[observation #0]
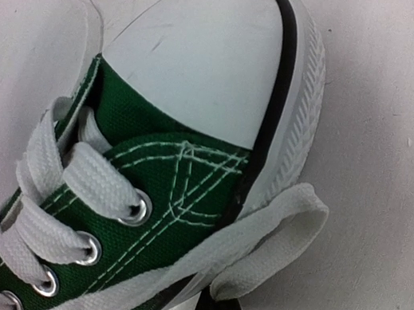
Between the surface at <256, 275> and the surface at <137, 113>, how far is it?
approx. 0.062 meters
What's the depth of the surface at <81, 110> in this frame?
approx. 0.066 meters
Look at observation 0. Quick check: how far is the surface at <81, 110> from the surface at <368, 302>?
approx. 0.112 meters
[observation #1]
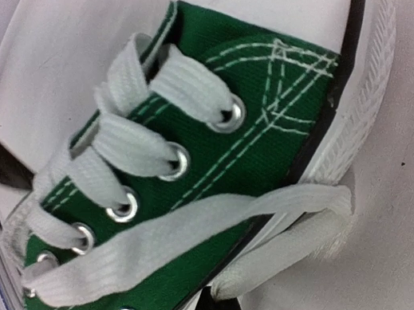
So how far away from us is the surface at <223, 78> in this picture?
approx. 0.061 meters
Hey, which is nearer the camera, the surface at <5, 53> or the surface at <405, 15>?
the surface at <405, 15>
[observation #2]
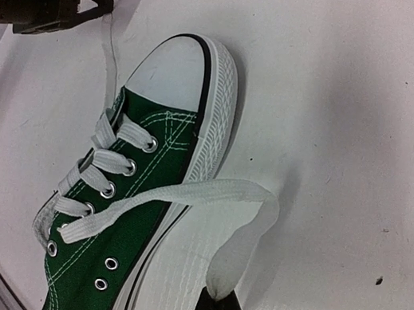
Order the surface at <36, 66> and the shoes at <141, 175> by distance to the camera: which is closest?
the shoes at <141, 175>
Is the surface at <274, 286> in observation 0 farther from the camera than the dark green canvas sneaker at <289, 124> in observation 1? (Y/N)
Y
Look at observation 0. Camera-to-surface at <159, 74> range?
approx. 0.067 meters
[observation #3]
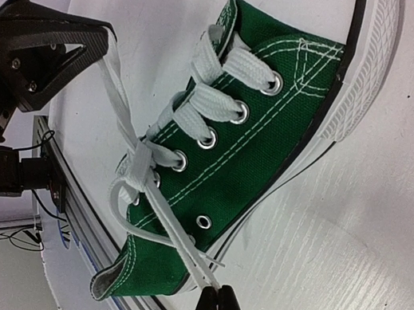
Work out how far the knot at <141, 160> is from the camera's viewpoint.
approx. 0.115 meters
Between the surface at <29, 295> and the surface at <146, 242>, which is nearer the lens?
the surface at <146, 242>
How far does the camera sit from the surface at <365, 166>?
approx. 0.111 meters
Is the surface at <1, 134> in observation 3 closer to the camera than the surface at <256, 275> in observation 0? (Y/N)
N
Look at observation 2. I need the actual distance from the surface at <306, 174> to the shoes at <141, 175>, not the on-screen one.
approx. 0.094 meters
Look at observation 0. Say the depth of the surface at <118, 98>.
approx. 0.065 meters
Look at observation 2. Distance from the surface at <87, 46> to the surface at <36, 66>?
approx. 0.124 meters
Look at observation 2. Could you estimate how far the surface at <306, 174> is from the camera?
approx. 0.152 meters
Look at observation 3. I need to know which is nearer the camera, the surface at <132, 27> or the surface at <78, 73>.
the surface at <78, 73>
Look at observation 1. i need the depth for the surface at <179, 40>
approx. 0.076 meters
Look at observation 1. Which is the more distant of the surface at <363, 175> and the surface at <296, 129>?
the surface at <363, 175>
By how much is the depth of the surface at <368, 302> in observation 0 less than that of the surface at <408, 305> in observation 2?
0.031 meters
